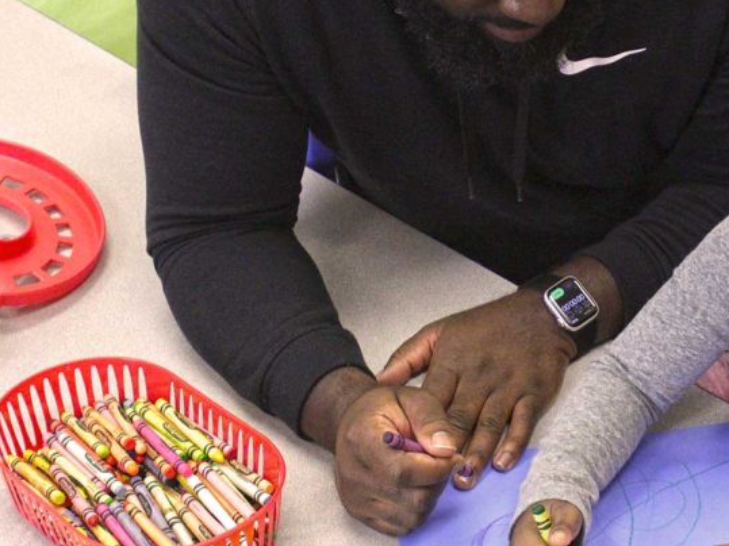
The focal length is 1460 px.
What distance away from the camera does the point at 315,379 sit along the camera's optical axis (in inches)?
42.2

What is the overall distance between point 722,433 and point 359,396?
26 centimetres

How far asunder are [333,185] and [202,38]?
23 centimetres

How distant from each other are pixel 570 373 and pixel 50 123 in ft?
1.96

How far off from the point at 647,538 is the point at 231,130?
1.54 ft

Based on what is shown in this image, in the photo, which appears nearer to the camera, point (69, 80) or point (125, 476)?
point (125, 476)

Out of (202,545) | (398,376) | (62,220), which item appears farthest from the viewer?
(62,220)

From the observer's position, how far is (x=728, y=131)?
1.22 m

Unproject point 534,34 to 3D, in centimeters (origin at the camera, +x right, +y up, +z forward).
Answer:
(12, 17, 105)

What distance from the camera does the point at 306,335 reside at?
1103mm

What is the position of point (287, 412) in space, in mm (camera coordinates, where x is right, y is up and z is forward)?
(-55, -101, 1075)

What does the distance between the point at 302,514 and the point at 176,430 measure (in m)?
0.11

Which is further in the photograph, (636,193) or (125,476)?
(636,193)

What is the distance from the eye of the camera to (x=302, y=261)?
1.20 meters

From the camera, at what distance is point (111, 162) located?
1375mm

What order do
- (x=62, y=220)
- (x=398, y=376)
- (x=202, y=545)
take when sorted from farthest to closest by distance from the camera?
(x=62, y=220), (x=398, y=376), (x=202, y=545)

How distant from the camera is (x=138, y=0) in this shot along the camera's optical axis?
46.9 inches

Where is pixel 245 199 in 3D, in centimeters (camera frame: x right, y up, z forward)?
(-10, 6, 121)

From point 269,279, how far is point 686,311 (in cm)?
33

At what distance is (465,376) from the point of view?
42.6 inches

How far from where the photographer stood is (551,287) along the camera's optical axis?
3.78 ft

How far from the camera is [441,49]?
110 cm

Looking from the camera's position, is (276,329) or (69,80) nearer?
(276,329)
